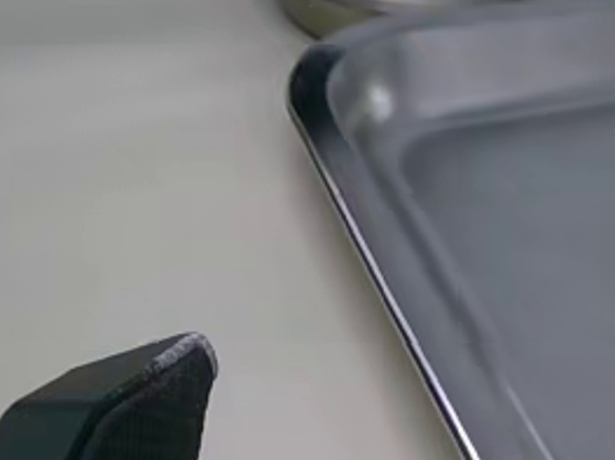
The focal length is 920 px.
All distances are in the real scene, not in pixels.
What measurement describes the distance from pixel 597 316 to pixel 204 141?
0.125 metres

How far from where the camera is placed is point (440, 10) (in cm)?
28.6

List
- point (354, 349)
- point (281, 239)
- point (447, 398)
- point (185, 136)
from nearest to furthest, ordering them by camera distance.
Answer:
point (447, 398)
point (354, 349)
point (281, 239)
point (185, 136)

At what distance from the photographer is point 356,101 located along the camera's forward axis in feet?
0.883

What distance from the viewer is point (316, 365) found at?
0.692 ft

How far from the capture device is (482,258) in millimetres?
237

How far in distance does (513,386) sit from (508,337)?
1.6cm

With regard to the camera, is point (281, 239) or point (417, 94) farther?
point (417, 94)

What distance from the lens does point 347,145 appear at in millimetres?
239

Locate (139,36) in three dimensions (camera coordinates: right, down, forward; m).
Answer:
(-0.055, -0.064, 0.323)

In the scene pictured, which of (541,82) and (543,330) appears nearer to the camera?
(543,330)

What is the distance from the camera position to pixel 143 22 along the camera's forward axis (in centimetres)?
33.1

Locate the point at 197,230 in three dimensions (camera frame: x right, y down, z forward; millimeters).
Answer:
(-28, 0, 248)

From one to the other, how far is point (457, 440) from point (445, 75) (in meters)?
0.145

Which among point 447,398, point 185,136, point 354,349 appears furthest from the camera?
point 185,136

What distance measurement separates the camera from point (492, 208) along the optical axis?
0.251 m

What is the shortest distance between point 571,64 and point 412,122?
0.194 feet

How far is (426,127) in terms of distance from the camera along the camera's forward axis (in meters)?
0.278

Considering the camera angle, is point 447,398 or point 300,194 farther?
point 300,194

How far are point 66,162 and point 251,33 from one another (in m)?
0.086

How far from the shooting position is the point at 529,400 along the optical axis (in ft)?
0.654

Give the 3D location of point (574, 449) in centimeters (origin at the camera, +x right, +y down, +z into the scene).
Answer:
(5.7, 4.8, 18.9)

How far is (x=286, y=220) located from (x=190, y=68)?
0.267 feet
